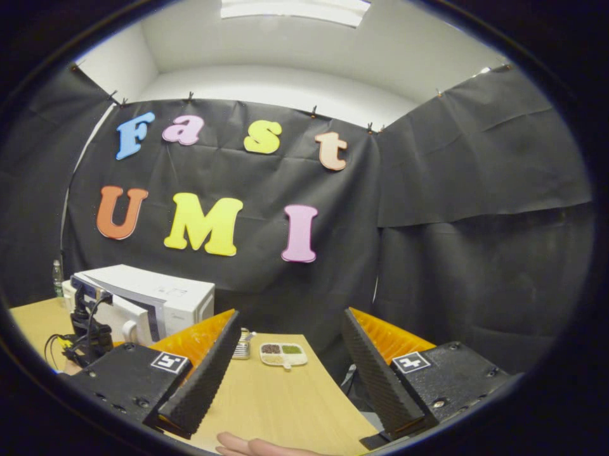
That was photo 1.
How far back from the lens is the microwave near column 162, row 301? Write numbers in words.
Three hundred eighty-nine millimetres
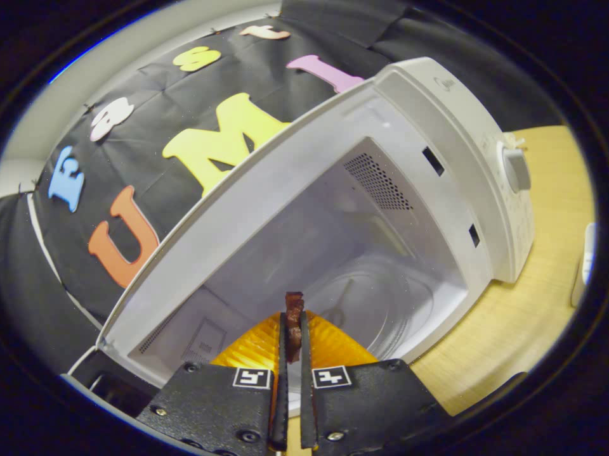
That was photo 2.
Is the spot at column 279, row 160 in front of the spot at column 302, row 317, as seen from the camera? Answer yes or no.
Yes
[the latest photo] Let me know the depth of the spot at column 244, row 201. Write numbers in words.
One hundred millimetres
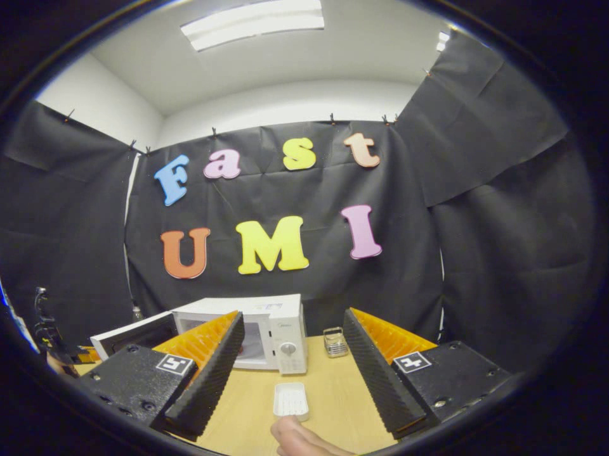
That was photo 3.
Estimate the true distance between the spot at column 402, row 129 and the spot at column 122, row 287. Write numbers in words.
Two thousand millimetres
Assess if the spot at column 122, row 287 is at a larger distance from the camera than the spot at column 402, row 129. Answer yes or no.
No
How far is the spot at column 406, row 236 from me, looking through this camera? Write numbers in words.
Nine hundred sixty-eight millimetres
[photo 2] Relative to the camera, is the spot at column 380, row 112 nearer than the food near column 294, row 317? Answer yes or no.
Yes
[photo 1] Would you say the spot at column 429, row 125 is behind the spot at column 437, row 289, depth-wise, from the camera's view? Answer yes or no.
Yes
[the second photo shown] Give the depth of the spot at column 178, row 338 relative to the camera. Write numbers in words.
One hundred seventy-six millimetres
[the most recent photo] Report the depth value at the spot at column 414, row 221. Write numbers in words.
Nine hundred seventy-four millimetres
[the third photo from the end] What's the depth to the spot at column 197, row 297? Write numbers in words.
Four hundred eighty millimetres
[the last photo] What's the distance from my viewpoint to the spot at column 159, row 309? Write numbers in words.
Eight hundred twenty-four millimetres
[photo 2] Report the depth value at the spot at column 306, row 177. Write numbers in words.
One hundred three millimetres
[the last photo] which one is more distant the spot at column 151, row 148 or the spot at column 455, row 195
The spot at column 151, row 148
